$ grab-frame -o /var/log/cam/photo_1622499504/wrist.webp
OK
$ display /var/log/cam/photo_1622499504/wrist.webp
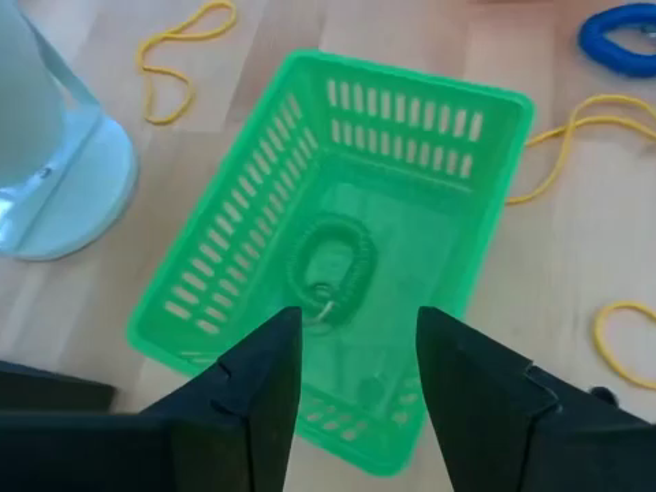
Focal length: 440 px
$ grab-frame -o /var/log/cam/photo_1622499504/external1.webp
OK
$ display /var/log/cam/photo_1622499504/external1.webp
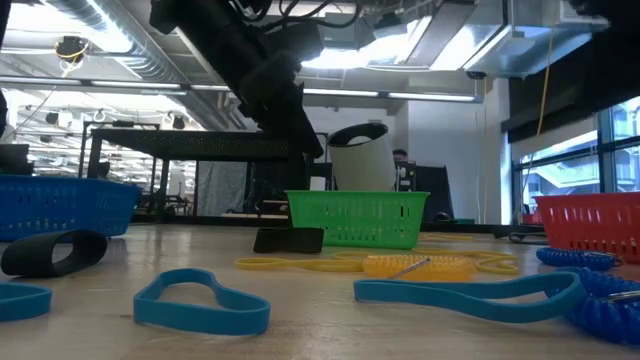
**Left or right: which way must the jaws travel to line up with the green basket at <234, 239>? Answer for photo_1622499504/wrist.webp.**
Left

